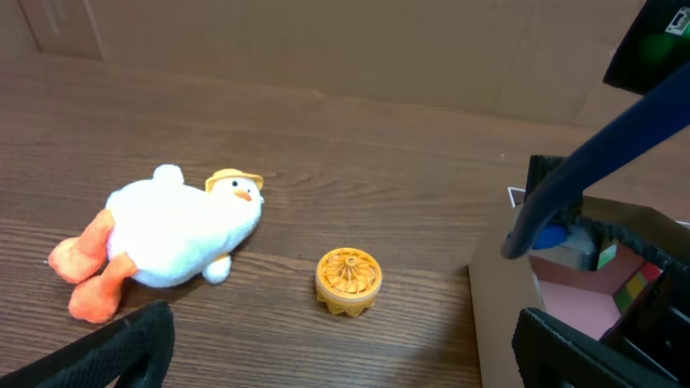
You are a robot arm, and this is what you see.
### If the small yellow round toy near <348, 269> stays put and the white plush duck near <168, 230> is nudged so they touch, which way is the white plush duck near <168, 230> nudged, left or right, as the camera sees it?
right

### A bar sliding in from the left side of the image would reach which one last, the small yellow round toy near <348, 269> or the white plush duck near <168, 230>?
the small yellow round toy

